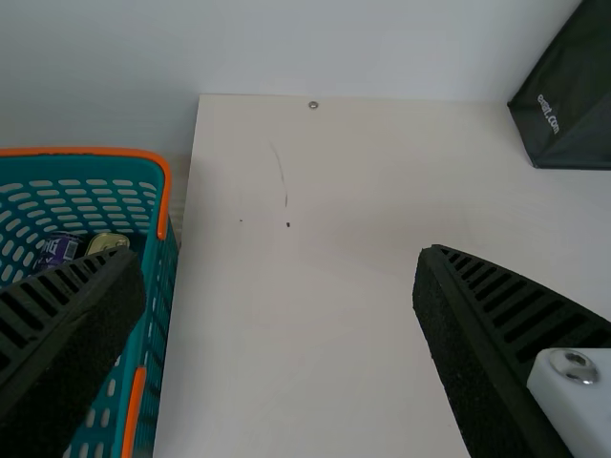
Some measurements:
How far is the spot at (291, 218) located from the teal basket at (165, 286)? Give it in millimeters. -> 162 mm.
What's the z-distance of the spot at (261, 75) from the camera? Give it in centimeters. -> 52.6 cm.
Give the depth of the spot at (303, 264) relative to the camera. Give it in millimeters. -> 426 mm.
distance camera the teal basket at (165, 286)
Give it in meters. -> 0.376 m.
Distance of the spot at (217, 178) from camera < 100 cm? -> Yep.
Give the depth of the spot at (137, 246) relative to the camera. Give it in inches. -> 20.8 in.
